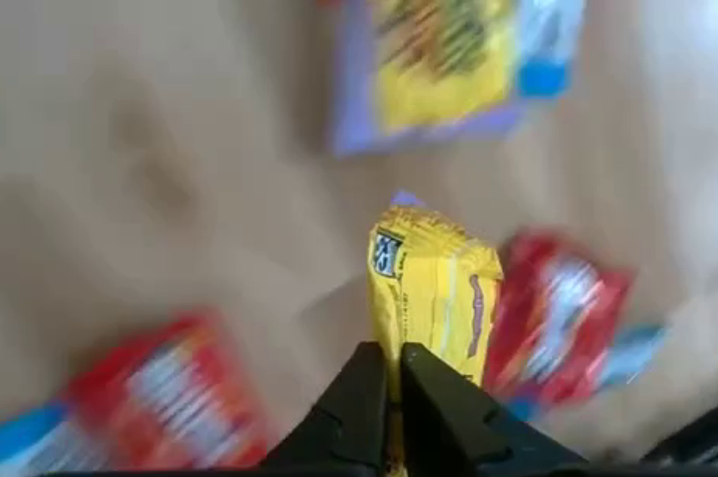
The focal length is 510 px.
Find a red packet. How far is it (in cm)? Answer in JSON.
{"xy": [163, 400], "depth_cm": 21.0}
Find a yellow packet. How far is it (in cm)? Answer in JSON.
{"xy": [445, 51], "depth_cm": 18.9}
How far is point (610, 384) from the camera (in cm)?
27.9
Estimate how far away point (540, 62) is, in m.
0.210
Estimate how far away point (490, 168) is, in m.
0.226
